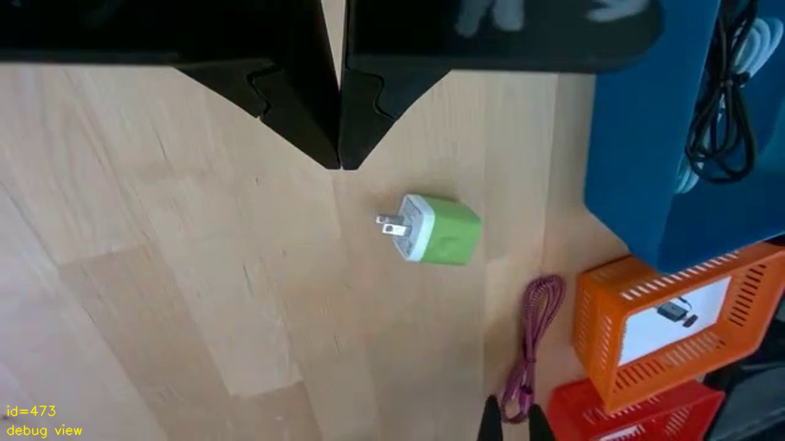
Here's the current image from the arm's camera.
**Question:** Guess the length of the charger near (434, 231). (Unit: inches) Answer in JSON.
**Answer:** {"estimate_in": 2.3}

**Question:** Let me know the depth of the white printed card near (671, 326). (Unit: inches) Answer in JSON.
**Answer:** {"estimate_in": 12.8}

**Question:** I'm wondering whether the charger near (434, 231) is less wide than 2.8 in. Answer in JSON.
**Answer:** {"estimate": true}

